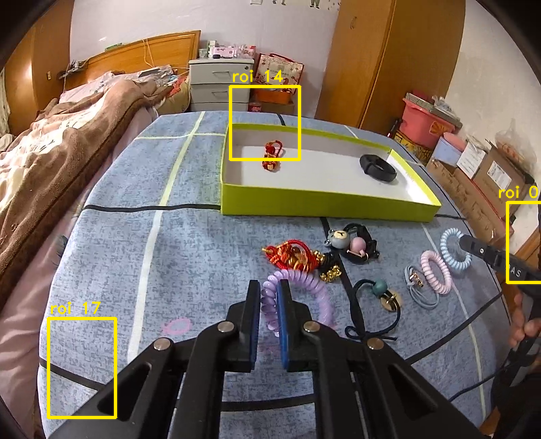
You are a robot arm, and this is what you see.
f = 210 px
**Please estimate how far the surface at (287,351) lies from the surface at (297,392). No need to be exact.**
6 centimetres

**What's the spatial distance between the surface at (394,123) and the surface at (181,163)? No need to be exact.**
118 centimetres

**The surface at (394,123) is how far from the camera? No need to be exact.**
89 centimetres

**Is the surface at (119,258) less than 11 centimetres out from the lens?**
No

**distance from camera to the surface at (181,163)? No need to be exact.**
23 centimetres

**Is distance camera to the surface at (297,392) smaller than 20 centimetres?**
Yes

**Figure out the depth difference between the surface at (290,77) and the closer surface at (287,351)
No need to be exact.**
118 centimetres

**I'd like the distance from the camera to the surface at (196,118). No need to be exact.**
33 centimetres

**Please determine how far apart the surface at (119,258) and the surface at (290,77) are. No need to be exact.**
166 centimetres

